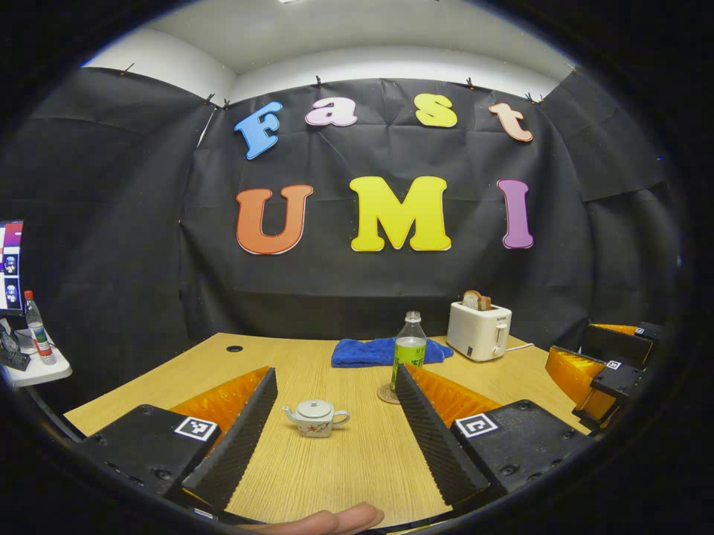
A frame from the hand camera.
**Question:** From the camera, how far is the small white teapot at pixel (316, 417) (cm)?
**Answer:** Roughly 26.0cm from the viewpoint.

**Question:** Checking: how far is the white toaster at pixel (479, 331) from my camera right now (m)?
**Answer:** It's 0.521m away.

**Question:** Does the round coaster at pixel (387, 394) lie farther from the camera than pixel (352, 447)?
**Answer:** Yes

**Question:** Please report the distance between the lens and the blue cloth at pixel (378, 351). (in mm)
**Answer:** Maybe 589mm.

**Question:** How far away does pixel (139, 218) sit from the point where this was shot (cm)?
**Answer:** Close to 57.1cm.

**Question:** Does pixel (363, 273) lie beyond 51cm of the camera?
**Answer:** Yes

